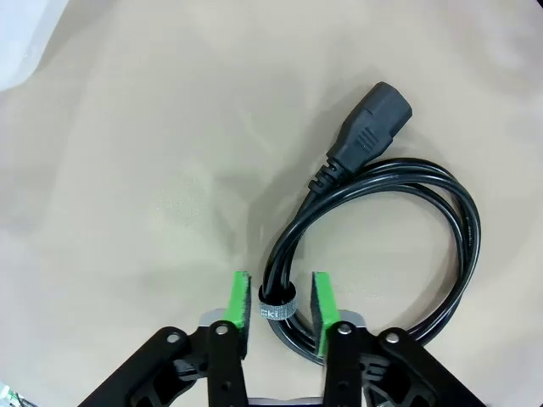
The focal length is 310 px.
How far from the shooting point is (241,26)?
0.124 metres

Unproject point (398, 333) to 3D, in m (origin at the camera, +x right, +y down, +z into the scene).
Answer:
(0.044, 0.043, 0.094)

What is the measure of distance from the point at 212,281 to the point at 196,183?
60 mm

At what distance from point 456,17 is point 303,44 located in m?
0.088

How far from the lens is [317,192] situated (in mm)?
140

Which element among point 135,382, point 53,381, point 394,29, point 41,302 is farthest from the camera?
point 53,381

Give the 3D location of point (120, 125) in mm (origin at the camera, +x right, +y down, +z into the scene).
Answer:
(-77, -43, 140)

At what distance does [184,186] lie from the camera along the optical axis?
15.3 cm

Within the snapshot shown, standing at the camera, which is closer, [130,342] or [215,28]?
[215,28]

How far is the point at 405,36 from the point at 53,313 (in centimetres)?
30.0

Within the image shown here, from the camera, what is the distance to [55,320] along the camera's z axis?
19.2 centimetres

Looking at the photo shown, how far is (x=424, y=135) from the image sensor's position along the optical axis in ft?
0.474

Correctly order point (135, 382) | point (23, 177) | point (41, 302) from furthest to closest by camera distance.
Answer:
point (41, 302) > point (23, 177) > point (135, 382)

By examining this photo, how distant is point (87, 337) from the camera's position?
198mm

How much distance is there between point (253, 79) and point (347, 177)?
0.063 m

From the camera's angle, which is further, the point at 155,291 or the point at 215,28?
the point at 155,291

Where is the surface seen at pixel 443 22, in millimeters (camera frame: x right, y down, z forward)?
(89, -98, 121)

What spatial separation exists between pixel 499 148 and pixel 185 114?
17.9 cm

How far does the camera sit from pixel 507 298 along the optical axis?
19.2 centimetres

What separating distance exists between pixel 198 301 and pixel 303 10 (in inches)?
6.78

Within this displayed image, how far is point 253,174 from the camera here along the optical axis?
0.152 meters

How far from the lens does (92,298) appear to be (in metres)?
0.182
